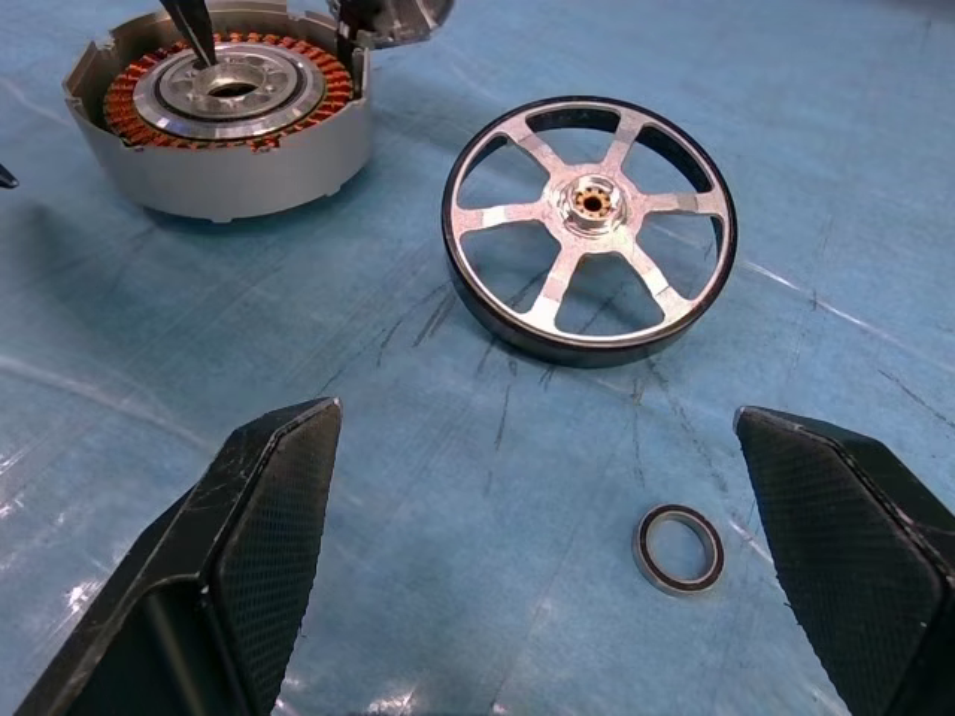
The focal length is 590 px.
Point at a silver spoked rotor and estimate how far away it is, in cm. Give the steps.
Pixel: (591, 208)
Edges: (443, 231), (736, 231)
Span in pixels = 736 - 443 = 293 px
Real span ≈ 8.4 cm
Distance = focal length · real span / span in pixels = 590 · 8.4 / 293 = 16.9 cm
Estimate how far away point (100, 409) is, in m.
0.154
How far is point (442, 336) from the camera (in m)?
0.173
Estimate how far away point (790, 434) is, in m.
0.088
